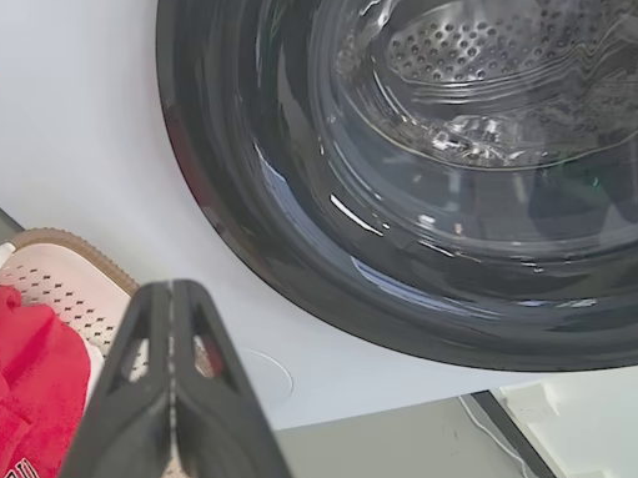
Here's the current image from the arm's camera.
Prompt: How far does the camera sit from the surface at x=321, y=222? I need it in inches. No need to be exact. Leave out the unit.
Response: 18

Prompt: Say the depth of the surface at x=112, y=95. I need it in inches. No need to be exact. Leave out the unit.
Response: 17

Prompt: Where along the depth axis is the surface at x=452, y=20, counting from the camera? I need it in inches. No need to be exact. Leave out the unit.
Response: 16

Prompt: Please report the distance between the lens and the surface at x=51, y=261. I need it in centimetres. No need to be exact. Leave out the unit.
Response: 43

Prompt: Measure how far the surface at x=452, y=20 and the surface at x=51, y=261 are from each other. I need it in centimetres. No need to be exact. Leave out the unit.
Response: 33

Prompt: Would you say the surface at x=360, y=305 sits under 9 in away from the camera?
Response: no

